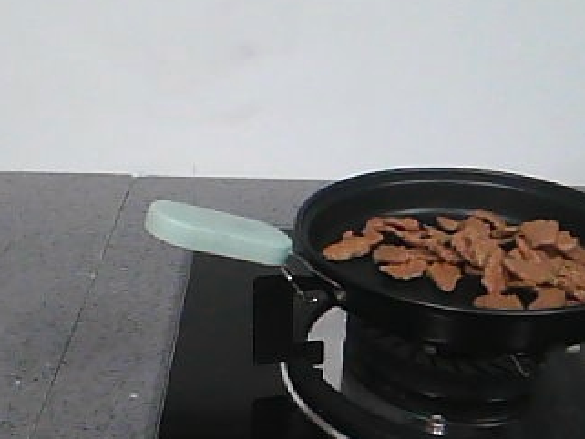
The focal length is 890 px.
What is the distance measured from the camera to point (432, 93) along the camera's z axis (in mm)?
697

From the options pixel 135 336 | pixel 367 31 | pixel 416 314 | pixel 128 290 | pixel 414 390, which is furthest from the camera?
pixel 367 31

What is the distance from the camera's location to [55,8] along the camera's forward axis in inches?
26.03

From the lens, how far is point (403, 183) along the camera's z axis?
506 millimetres

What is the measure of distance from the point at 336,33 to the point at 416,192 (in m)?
0.212

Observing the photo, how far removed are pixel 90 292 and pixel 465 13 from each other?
1.121 feet

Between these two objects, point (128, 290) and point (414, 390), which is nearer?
point (414, 390)

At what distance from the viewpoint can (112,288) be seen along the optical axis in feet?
1.816

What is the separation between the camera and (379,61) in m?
0.685

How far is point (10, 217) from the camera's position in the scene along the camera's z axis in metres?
0.639

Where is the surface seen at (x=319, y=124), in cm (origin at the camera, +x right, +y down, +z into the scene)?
(2.1, -7.5, 70.7)

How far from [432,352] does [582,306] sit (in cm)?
9.1

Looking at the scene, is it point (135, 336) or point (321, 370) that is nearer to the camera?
point (321, 370)

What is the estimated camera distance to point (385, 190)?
0.502 m

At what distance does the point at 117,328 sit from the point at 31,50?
27.1 cm

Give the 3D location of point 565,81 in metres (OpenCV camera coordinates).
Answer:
(0.206, -0.105, 0.694)

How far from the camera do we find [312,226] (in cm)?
45.6

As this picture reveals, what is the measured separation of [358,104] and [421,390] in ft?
1.069

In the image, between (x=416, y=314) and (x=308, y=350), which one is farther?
(x=308, y=350)

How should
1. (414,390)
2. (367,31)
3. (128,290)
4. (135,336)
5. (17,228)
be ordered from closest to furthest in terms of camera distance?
1. (414,390)
2. (135,336)
3. (128,290)
4. (17,228)
5. (367,31)

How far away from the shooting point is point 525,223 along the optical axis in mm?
493

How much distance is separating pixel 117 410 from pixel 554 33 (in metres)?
0.434

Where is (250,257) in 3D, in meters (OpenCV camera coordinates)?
(-0.017, 0.016, 0.369)
